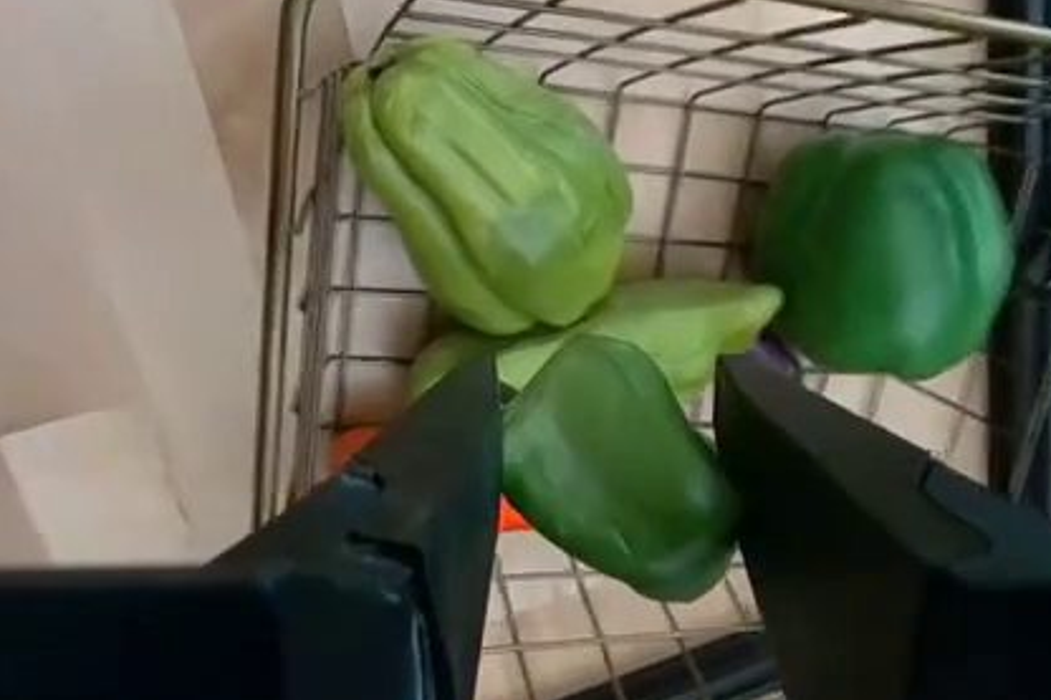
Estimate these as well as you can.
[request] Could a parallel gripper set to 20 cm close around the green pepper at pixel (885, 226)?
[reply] Yes.
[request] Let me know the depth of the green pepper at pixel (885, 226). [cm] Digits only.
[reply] 26.0
